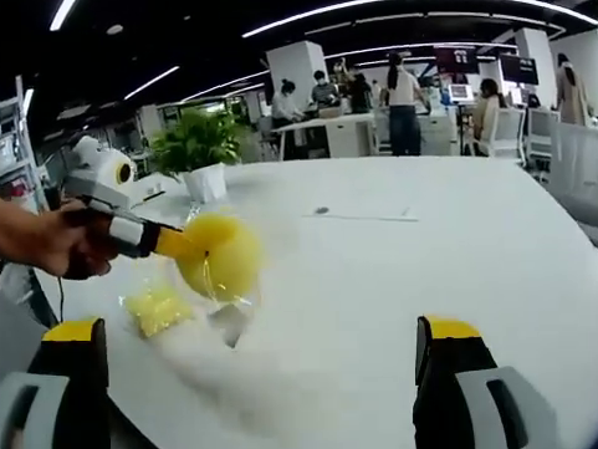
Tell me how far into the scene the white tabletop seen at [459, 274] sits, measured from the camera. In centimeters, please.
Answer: 36.4
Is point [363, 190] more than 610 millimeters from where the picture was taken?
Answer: Yes
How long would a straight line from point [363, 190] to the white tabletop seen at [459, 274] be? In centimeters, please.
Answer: 45.8
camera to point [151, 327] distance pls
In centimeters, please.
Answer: 32.2
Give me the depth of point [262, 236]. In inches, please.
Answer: 23.5
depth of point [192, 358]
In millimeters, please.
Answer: 288
